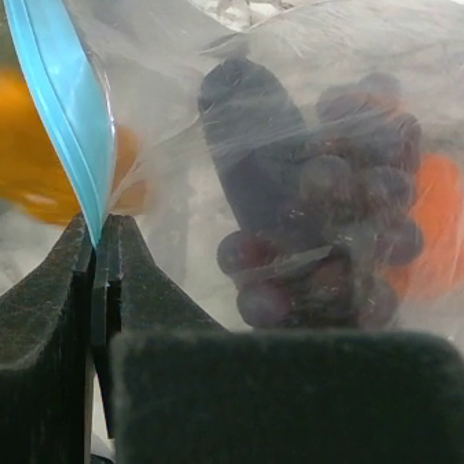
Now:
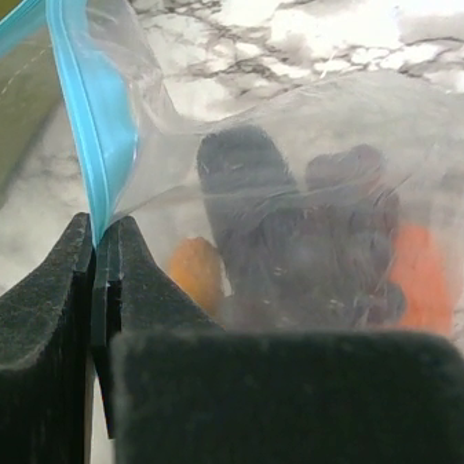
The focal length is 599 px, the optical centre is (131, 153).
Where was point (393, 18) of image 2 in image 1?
out of view
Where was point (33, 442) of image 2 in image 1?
on the gripper
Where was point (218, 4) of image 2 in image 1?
out of view
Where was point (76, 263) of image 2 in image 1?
on the gripper
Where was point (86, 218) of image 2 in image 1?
on the gripper
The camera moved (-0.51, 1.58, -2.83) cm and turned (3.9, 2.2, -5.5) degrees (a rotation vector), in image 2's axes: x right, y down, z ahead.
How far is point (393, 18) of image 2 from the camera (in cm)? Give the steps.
Same point in image 1: out of view, so can't triangulate
Depth by eye ≈ 38.8 cm
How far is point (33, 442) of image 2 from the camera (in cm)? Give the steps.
Same point in image 1: it moves with the camera, so can't triangulate
Depth by eye ≈ 5.6 cm
